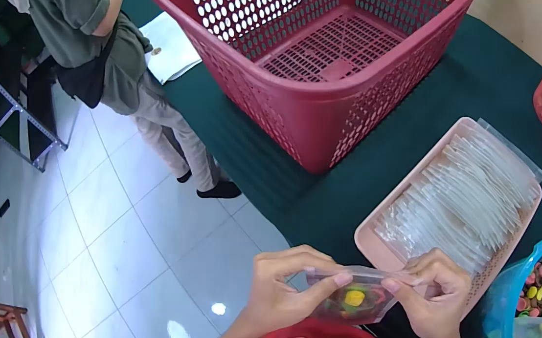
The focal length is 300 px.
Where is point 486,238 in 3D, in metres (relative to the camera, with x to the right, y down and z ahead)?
(0.351, 0.129, 0.397)

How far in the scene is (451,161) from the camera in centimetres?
43.9

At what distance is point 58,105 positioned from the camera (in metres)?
1.83

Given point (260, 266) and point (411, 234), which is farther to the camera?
point (411, 234)

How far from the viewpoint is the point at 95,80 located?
0.70 m

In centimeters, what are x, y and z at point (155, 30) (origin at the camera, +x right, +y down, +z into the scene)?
(-37.0, -41.6, 81.3)

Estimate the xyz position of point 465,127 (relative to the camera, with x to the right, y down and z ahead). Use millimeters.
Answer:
(337, -64, 441)

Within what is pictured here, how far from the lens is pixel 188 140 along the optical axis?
3.761ft

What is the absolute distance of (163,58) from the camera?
0.76 m

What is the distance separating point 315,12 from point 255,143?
40.2 cm

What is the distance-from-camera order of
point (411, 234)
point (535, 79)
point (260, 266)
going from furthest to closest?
point (535, 79) > point (411, 234) > point (260, 266)

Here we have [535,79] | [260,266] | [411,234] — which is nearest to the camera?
[260,266]

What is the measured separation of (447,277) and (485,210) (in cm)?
27.5

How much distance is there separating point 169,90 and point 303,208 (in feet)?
1.48

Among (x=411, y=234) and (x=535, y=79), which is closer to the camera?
(x=411, y=234)

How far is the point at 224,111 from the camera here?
623mm

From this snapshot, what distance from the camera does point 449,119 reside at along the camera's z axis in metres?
0.49

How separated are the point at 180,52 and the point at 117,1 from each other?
0.24 meters

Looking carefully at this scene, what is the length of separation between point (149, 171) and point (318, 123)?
141.7cm

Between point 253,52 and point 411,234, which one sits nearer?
point 411,234

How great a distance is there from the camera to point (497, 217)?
1.283ft

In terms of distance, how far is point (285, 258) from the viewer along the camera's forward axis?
0.25 m

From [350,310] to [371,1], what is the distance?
734mm
